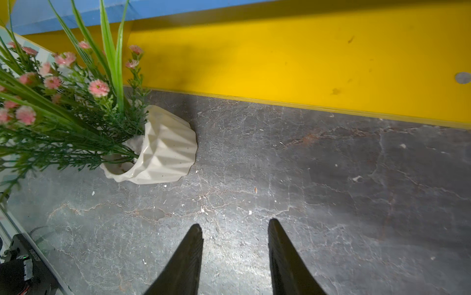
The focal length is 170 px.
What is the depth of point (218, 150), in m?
0.222
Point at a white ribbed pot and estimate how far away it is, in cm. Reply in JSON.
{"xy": [165, 160], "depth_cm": 18.7}
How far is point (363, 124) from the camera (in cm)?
16.4
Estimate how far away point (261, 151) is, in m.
0.199
